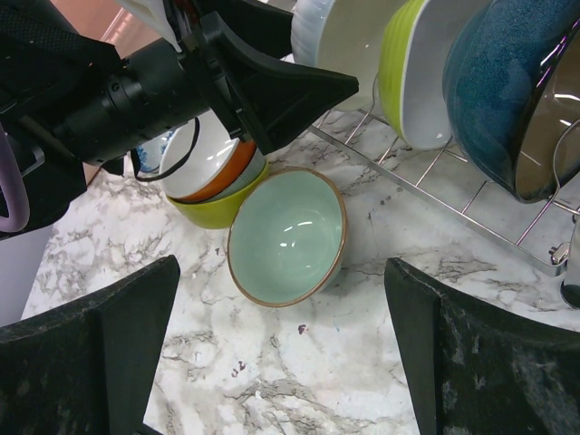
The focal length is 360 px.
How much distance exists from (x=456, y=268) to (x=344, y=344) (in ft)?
0.364

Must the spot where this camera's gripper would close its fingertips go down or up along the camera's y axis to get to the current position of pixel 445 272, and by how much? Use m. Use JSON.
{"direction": "down", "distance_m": 0.021}

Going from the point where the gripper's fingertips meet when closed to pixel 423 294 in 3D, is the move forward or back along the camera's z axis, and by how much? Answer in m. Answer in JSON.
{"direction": "back", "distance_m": 0.046}

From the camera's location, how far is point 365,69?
28.3 centimetres

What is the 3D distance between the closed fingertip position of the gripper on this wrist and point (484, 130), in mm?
115

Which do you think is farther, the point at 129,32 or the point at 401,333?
the point at 129,32

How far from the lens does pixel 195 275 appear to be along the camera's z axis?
438mm

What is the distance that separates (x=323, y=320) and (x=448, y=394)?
23.7cm

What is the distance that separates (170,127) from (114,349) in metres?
0.190

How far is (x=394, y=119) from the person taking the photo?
226 mm

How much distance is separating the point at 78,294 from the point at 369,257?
1.702 feet

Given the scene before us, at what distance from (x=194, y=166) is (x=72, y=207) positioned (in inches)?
18.38

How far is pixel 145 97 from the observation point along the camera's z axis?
23.0cm

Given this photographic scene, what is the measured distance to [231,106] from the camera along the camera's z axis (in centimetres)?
23.3

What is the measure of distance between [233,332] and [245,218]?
12.8cm

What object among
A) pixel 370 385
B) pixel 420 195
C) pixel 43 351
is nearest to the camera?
pixel 43 351

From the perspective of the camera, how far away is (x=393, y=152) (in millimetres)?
332

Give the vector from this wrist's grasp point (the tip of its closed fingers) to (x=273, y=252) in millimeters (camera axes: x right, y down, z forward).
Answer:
(-13, 12, 203)

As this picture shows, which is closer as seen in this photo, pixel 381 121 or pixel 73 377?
pixel 73 377

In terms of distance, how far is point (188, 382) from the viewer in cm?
39.0

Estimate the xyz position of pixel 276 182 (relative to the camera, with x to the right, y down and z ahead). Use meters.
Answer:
(-0.015, -0.034, 0.325)

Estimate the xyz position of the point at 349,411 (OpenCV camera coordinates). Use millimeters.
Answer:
(45, 154, 283)

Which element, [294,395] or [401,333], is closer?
[401,333]

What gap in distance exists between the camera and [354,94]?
0.287 m

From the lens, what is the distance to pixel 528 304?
23.7 cm

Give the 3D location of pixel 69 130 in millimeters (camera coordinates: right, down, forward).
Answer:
(-146, -58, 230)

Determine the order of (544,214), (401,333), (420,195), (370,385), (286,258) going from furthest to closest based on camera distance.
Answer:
(286,258)
(420,195)
(370,385)
(544,214)
(401,333)
